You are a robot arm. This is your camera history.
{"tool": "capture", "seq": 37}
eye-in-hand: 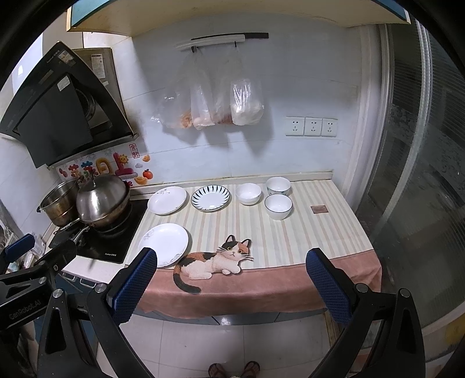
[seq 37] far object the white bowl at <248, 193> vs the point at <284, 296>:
The white bowl at <248, 193>.
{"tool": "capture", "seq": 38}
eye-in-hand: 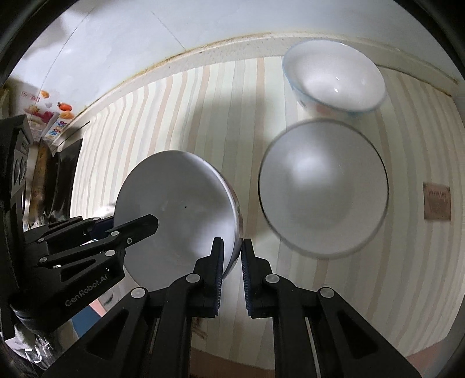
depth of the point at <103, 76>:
248 millimetres.
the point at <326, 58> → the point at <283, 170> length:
159 millimetres.
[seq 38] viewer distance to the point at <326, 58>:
141 millimetres.
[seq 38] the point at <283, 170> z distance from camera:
140 millimetres.
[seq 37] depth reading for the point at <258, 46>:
486 millimetres.
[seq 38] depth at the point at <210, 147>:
226 millimetres.
